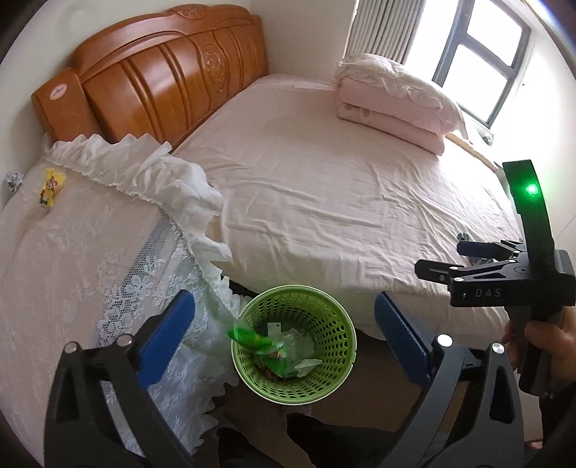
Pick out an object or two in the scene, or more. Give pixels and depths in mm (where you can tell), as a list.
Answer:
- wooden headboard (162, 71): 531 mm
- yellow wrapper (50, 187)
- green wrapper (257, 342)
- pillow (381, 72): 753 mm
- bed (342, 187): 718 mm
- green perforated waste basket (293, 342): 591 mm

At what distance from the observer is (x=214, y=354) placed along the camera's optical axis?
1.383 ft

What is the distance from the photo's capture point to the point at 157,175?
0.242 metres

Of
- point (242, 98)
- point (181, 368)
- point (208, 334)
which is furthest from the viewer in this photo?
point (242, 98)

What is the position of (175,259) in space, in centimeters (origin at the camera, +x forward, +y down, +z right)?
(25.6, 3.2, -13.6)

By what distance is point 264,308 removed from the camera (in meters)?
0.525

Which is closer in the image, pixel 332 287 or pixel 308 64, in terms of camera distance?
pixel 332 287

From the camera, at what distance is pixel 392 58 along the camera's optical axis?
1.260m

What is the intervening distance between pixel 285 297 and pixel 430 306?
42.6cm

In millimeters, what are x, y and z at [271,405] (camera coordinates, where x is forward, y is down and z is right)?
(739, 730, -52)

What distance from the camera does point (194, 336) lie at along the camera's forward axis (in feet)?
1.101

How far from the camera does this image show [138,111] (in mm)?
504

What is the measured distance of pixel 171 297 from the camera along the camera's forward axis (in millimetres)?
254

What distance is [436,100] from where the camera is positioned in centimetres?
72.3

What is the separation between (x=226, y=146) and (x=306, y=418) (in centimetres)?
108.1

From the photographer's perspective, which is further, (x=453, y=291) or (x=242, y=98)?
(x=242, y=98)

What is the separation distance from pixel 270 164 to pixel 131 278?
2.059 feet

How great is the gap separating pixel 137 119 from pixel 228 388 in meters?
1.062
